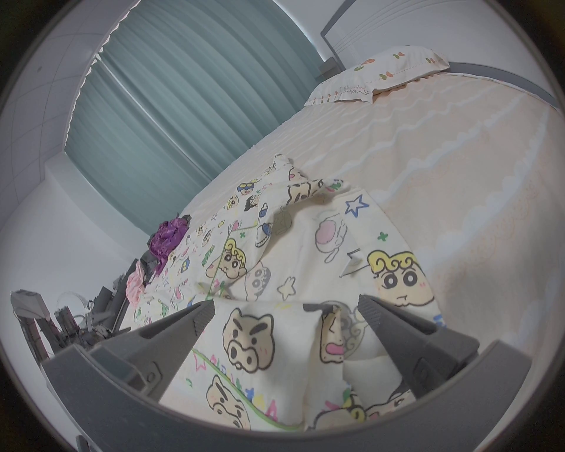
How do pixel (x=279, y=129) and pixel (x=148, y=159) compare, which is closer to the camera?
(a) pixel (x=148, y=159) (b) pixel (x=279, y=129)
(b) pixel (x=279, y=129)
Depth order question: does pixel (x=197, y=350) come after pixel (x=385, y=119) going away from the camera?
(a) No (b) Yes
(a) No
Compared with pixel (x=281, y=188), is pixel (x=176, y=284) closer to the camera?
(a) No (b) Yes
(a) No
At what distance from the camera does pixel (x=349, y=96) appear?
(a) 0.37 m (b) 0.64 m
(a) 0.37 m
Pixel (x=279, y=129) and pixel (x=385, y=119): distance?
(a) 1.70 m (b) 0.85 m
(b) 0.85 m
